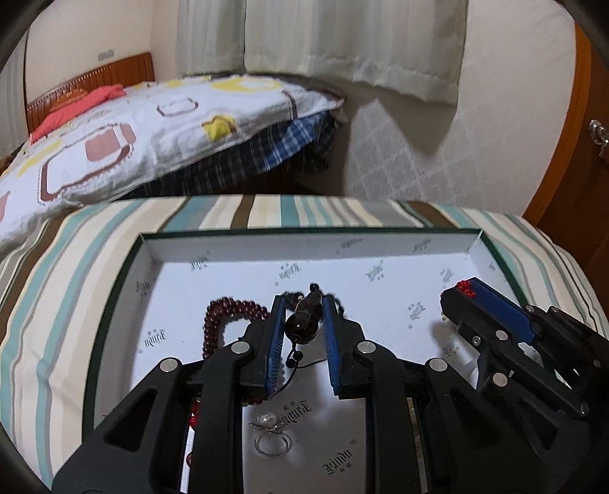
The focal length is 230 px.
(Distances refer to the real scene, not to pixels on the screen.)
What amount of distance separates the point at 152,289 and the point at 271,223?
13.1cm

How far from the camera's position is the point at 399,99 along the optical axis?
0.581m

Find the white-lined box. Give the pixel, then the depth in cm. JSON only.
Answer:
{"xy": [304, 230], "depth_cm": 17.9}

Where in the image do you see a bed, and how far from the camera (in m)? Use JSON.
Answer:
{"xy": [152, 125], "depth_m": 0.414}

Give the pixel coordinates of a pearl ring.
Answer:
[270,427]

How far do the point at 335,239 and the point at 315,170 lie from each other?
76.9cm

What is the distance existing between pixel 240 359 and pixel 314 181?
101.4 cm

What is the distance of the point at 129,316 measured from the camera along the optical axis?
13.1 centimetres

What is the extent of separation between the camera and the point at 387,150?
28.26 inches

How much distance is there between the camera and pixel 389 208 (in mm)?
293

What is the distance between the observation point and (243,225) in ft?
0.728

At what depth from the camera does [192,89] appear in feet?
1.976

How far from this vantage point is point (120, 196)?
341mm

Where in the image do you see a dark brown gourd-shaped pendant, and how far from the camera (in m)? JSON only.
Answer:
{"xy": [302, 323], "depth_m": 0.114}

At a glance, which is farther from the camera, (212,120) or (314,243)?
(212,120)

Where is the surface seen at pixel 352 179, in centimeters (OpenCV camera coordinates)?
(19.2, -25.8, 88.9)

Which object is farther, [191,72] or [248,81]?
[191,72]

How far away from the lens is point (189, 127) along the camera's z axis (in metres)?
0.441

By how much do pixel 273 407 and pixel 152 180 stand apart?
18.39 inches

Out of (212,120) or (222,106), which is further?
(222,106)

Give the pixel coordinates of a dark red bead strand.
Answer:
(219, 323)

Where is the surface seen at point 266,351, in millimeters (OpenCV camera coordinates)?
(-14, 39, 79)
